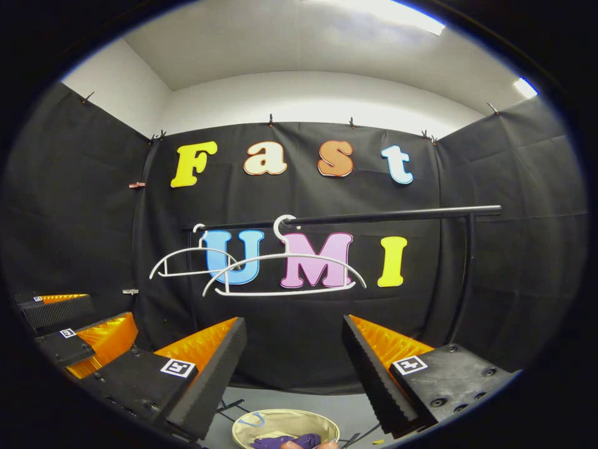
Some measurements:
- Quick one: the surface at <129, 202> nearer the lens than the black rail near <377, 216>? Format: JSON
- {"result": false}
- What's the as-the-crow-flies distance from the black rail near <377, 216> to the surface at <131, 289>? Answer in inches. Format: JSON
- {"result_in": 49.6}
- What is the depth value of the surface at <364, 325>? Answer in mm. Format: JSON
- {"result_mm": 122}
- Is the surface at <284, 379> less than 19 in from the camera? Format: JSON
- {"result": false}
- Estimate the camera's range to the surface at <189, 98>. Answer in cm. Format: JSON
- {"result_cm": 122.8}
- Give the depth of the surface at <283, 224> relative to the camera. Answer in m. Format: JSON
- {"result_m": 0.429}
